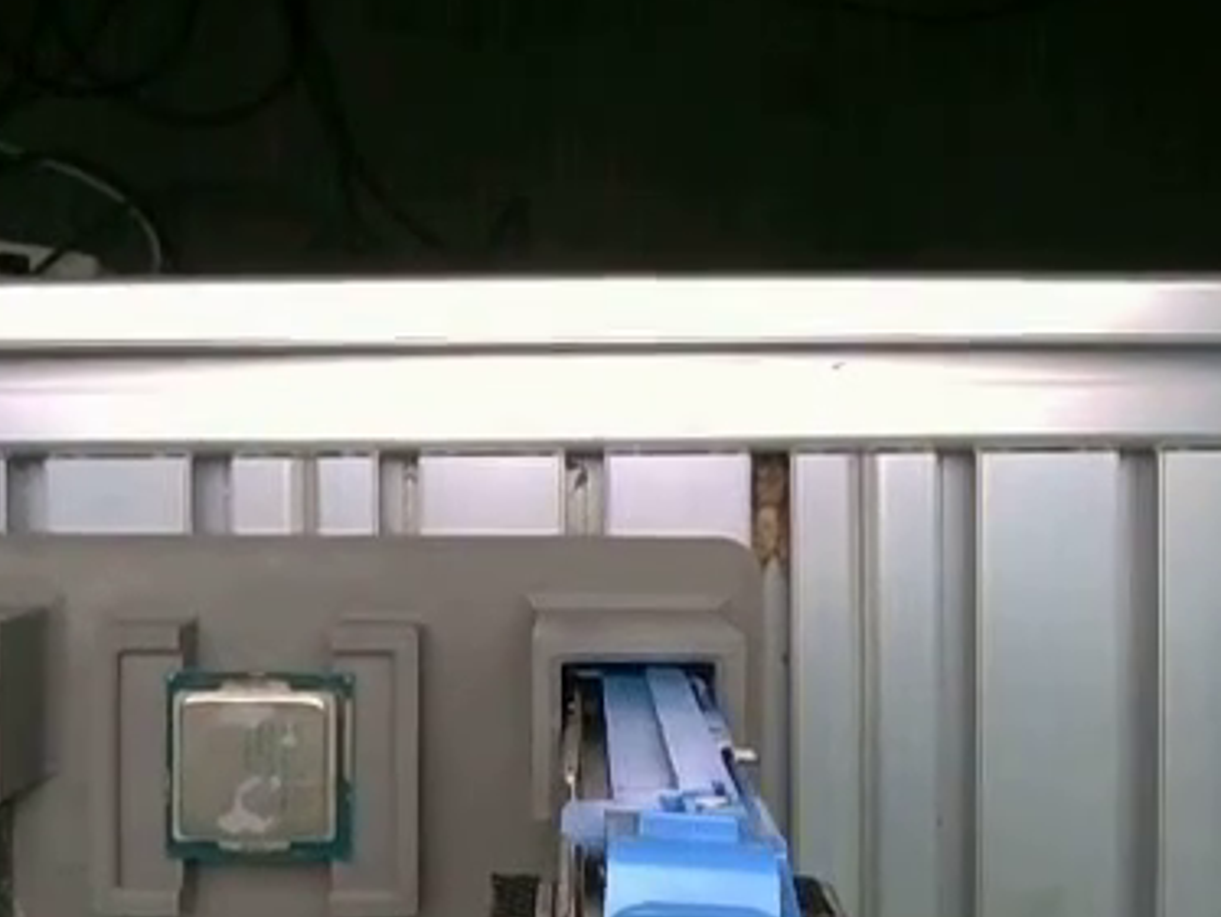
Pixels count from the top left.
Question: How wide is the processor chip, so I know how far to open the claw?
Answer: 0.036 m

